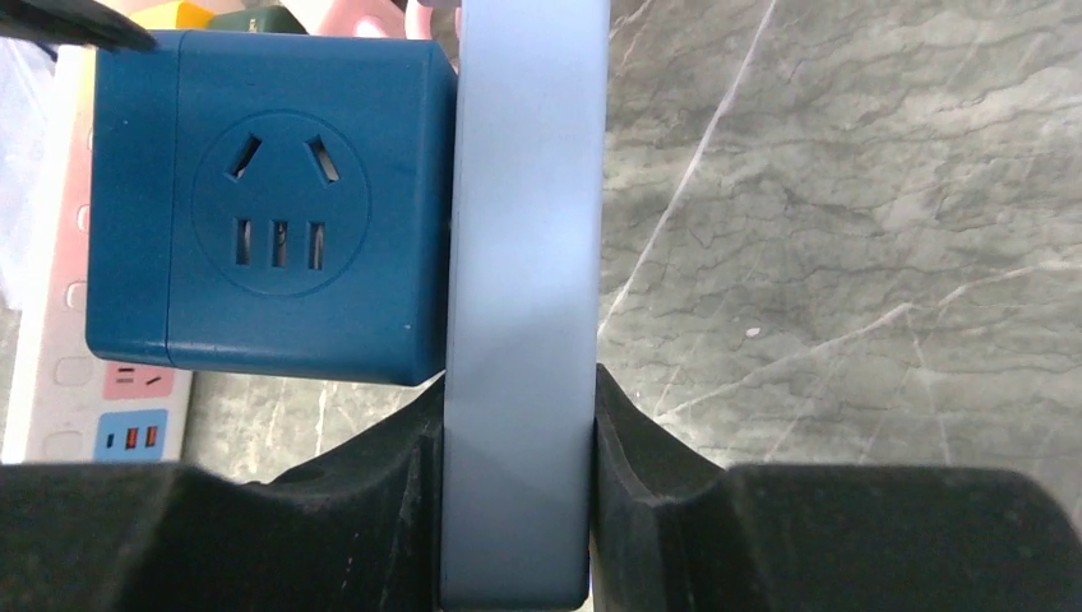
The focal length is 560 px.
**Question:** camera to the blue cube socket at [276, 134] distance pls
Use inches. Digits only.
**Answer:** 3.7

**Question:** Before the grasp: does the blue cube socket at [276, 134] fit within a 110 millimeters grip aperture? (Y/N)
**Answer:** Y.

